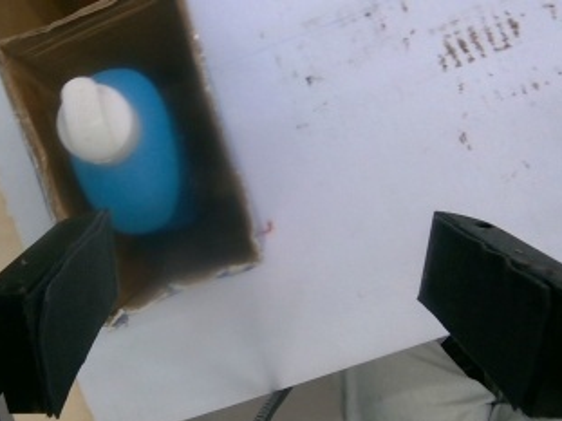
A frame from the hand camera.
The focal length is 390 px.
1. i need the depth for the cardboard box
It's roughly 21.0cm from the lens.
2. Could you tell me how long the bottle is in the real world?
8.4cm or so.
3. How much jaw opening does the white cap require?
Something like 3.3cm.
4. How wide is the bottle, for grasping purposes?
Close to 5.4cm.
